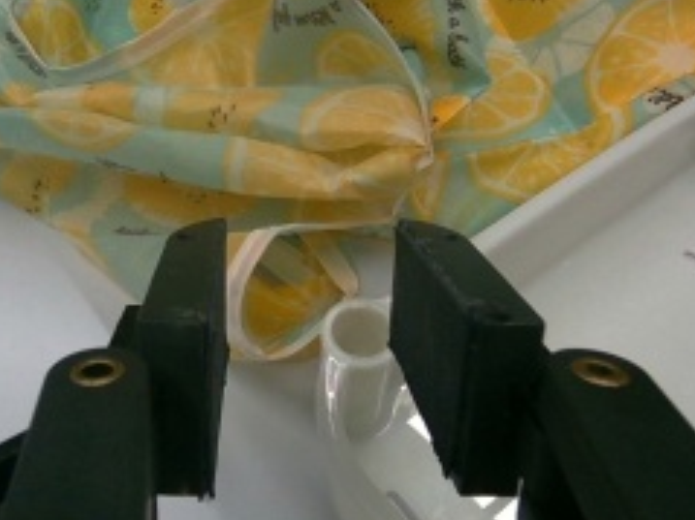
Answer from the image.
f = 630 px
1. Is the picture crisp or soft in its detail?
The picture is somewhat soft and blurry, with little fine detail.
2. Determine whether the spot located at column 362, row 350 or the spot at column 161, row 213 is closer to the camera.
The spot located at column 362, row 350.
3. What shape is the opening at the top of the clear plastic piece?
Round, like a ring
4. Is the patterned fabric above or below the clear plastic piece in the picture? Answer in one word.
Above
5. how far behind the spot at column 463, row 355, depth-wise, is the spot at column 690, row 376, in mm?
102 mm.
